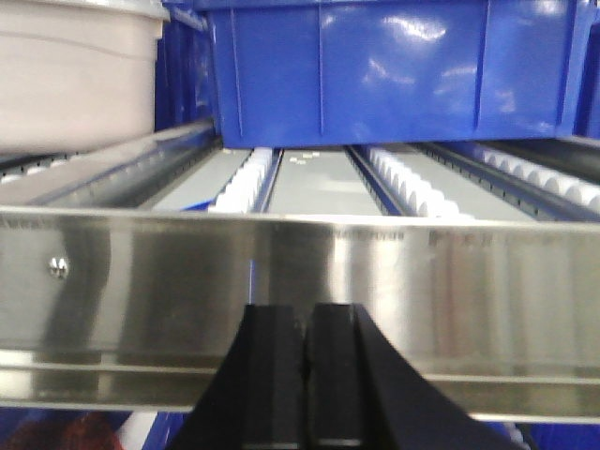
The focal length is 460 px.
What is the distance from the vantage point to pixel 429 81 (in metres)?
0.542

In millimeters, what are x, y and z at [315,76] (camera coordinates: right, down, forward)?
(18, -153, 535)

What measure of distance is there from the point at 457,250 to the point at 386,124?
38.2 cm

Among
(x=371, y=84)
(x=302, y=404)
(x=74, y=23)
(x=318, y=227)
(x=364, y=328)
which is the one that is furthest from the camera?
(x=371, y=84)

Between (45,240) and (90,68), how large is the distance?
0.268 meters

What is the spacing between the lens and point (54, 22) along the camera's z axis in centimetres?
38.7

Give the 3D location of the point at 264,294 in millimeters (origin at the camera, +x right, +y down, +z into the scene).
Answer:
(-15, 37, 201)

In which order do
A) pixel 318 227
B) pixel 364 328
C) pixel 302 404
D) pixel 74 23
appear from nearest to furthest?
pixel 302 404 → pixel 364 328 → pixel 318 227 → pixel 74 23

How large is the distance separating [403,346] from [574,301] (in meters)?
0.075

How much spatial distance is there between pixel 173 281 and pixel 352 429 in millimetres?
136

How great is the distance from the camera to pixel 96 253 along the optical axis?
0.194 meters

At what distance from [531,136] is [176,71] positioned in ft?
1.609

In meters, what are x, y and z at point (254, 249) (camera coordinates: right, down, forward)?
(-0.019, 0.017, 0.196)

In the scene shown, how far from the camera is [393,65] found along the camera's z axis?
0.537m

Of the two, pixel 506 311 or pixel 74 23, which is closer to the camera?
pixel 506 311

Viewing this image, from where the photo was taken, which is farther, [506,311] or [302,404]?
[506,311]

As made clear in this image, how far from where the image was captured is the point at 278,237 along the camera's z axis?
195mm

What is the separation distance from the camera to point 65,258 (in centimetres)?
19.4

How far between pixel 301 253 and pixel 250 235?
0.023 meters

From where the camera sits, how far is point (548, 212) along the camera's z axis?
0.446 metres

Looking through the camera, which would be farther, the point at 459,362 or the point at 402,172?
the point at 402,172

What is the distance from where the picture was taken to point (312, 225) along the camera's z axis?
19.5cm

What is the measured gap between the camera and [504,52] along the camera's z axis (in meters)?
0.528
